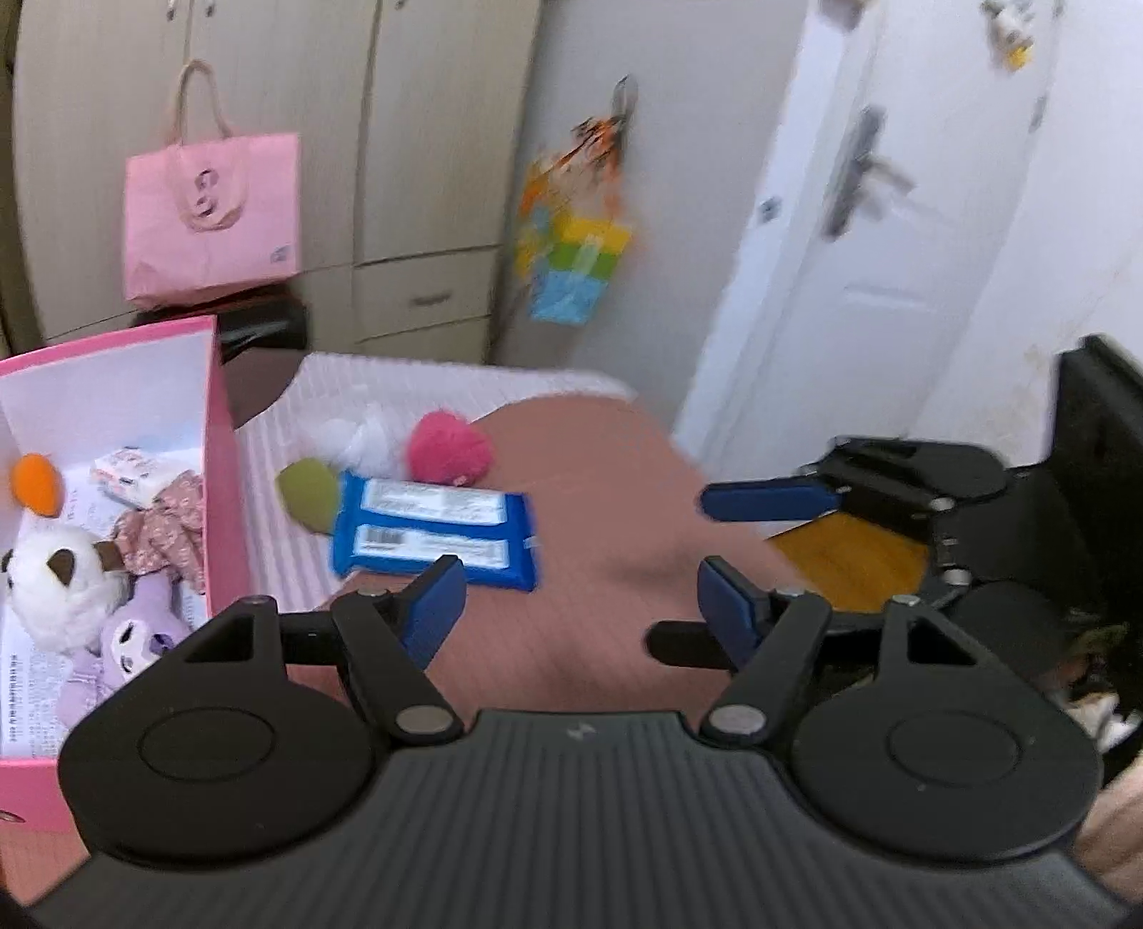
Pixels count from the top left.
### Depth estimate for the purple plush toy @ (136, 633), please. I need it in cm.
approx. 18.6 cm

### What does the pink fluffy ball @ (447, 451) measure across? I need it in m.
approx. 0.062 m

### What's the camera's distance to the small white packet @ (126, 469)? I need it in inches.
approx. 10.4 in

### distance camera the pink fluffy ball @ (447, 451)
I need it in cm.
approx. 36.0 cm

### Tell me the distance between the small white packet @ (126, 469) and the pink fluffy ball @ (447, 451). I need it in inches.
approx. 9.3 in

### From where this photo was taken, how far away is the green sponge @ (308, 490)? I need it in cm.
approx. 30.6 cm

